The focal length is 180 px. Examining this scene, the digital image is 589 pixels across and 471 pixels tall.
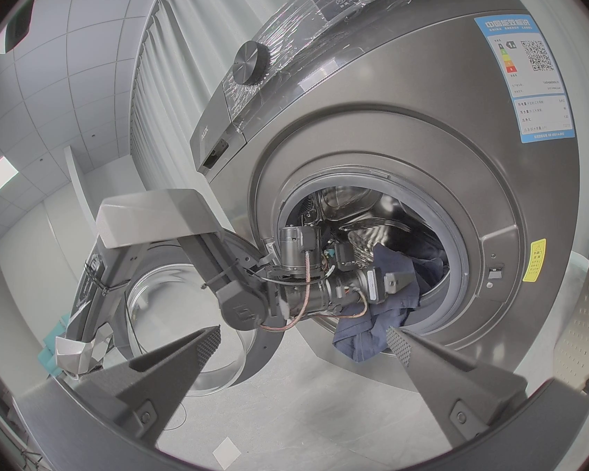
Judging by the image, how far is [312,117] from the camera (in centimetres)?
18.3

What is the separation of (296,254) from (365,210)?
0.375m

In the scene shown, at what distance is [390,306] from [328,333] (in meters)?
0.224

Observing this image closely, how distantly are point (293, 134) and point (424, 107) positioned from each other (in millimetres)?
152

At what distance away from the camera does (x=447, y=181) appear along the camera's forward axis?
13.8cm

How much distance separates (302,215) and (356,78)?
0.251 meters

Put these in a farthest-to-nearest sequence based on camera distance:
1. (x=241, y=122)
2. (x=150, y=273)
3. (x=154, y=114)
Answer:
1. (x=154, y=114)
2. (x=150, y=273)
3. (x=241, y=122)

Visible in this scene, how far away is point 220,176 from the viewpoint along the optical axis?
35.9 cm

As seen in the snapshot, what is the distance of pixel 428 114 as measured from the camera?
0.115 meters

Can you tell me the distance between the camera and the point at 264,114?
0.692 ft

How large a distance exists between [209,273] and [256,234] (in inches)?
8.12

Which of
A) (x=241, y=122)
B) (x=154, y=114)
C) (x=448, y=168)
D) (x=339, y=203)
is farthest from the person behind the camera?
(x=154, y=114)

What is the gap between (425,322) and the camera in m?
0.234

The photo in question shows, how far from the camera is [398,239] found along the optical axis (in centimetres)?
50.0

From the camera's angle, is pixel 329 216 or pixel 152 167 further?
pixel 152 167

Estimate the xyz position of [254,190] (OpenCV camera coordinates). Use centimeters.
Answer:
(-7.3, -8.3, 32.5)

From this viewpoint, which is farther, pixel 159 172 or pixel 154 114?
pixel 159 172

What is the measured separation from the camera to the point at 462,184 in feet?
0.419

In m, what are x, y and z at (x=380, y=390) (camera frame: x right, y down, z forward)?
(0.262, 0.476, 0.410)

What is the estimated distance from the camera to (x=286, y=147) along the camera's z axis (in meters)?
0.233

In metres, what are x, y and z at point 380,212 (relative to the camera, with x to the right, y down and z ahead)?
(0.251, -0.067, 0.493)

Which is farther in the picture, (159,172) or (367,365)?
(159,172)

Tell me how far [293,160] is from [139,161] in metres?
3.914
